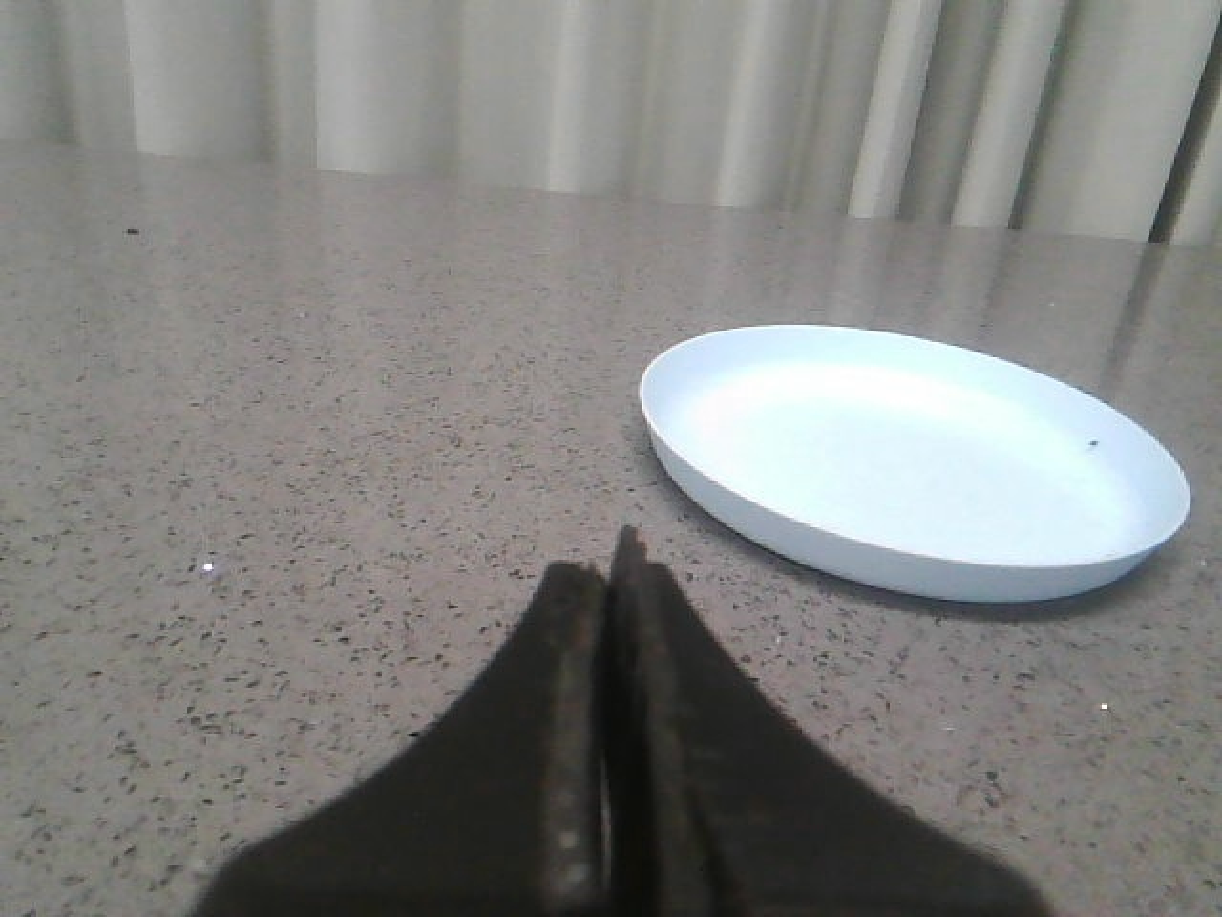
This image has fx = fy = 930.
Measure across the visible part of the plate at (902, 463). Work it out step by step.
True span ≈ 17.1 cm
Edges: (641, 397), (1174, 531)
Apparent span = √((1174 − 641)² + (531 − 397)²) = 550 px
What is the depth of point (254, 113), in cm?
72.8
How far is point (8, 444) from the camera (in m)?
0.304
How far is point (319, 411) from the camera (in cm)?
34.4
